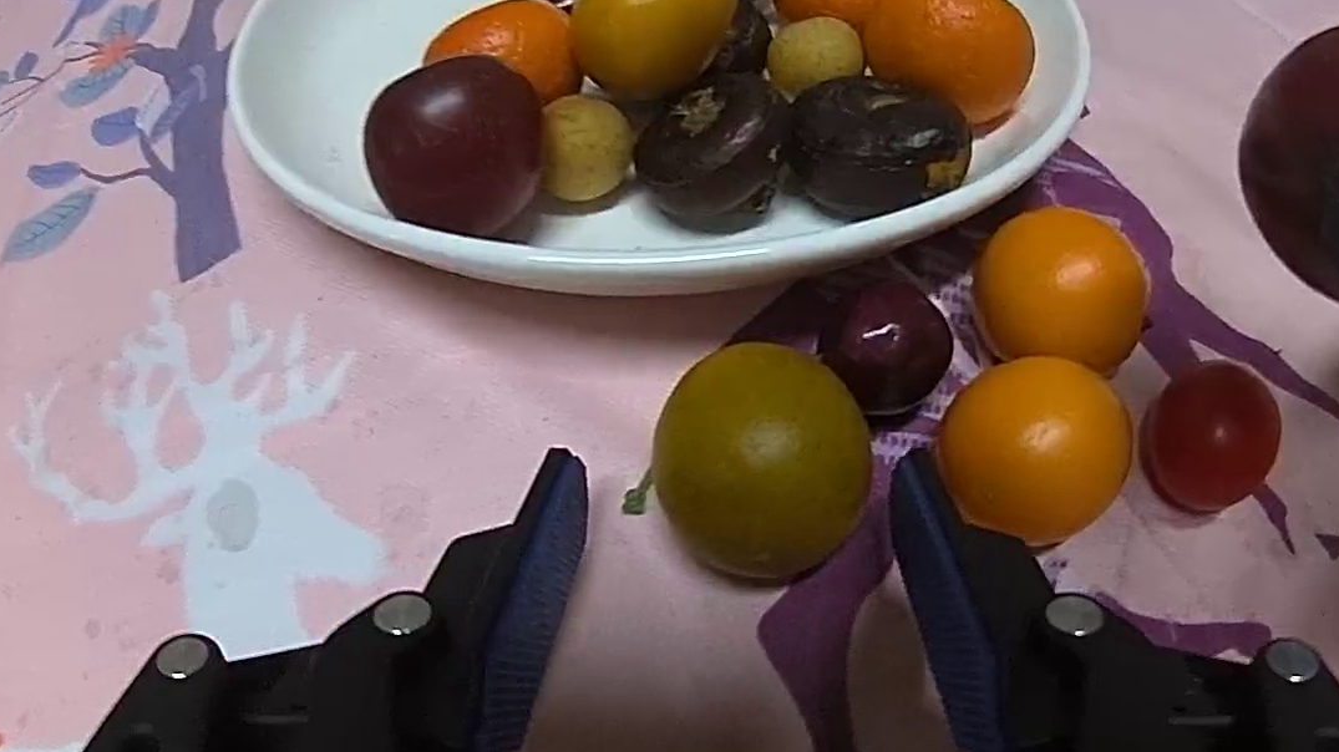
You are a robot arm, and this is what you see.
Operator: Would moving the gripper rightward in the image take it from the red tomato seen at (x=1211, y=433) toward the small dark plum seen at (x=887, y=345)?
Robot: no
Operator: Is the red tomato seen at (x=1211, y=433) less or more of a hazard to an arm working on the left side of the view than to one on the right?
Robot: less
